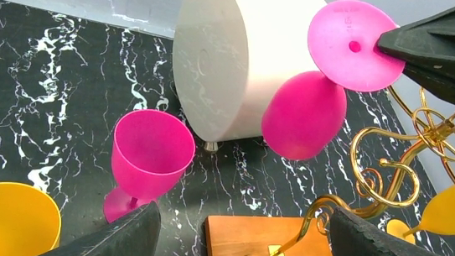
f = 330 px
- Robot, how far forward along the approach axis is the white cylinder box at (x=240, y=43) from your fingertips (meters)?
= 0.30
